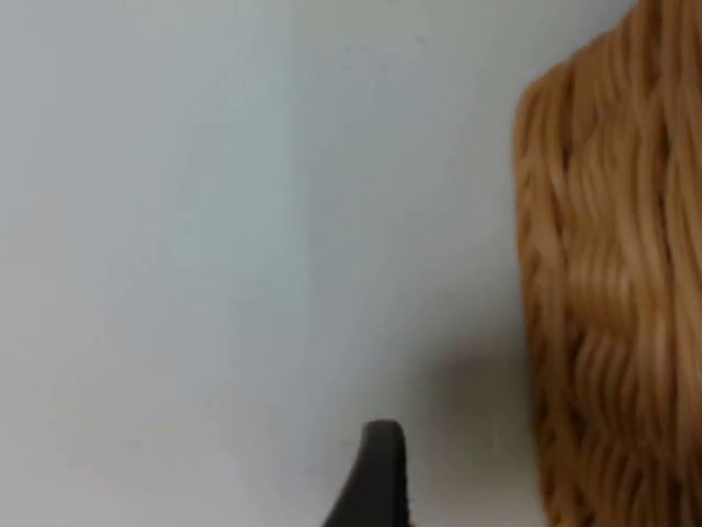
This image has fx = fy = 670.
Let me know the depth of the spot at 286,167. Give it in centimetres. It's 14.8 centimetres away.
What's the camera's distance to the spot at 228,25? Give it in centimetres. About 13.9 centimetres.
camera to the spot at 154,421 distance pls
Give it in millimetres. Roughly 143 millimetres.
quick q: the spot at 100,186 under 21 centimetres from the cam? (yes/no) yes
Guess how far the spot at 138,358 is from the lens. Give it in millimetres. 140 millimetres or so.
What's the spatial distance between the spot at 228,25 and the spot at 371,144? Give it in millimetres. Straight line: 40 millimetres.
